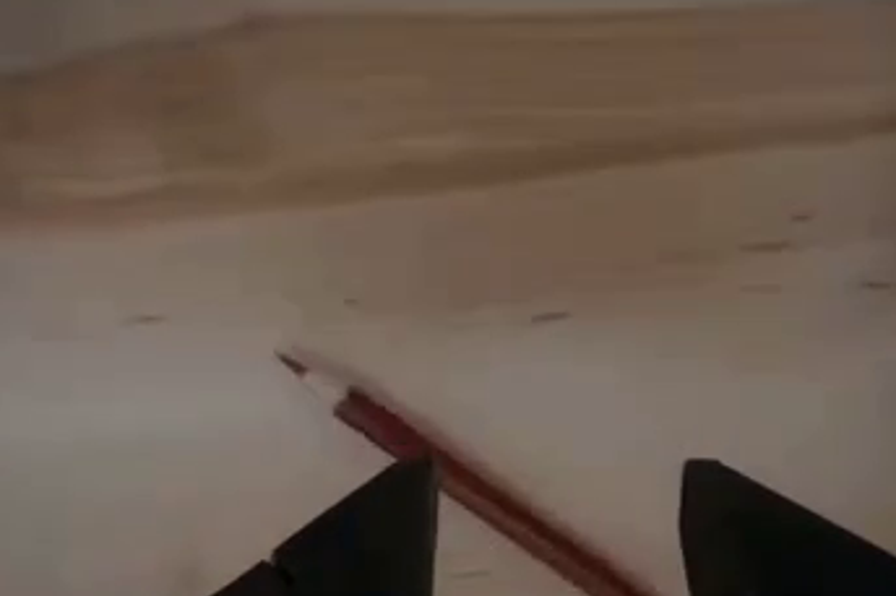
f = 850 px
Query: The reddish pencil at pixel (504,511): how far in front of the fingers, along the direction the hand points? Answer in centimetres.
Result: The approach-axis offset between the TCP and the reddish pencil at pixel (504,511) is 5.4 cm.
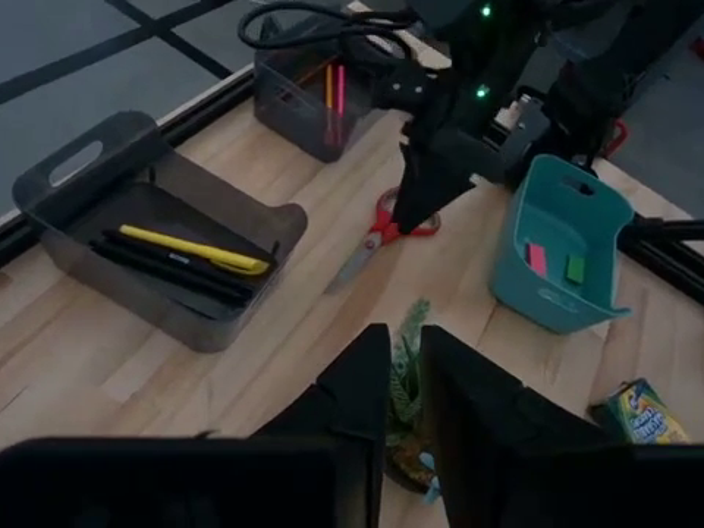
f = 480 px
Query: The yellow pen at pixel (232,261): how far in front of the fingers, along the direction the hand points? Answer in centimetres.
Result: The approach-axis offset between the TCP and the yellow pen at pixel (232,261) is 32.1 cm.
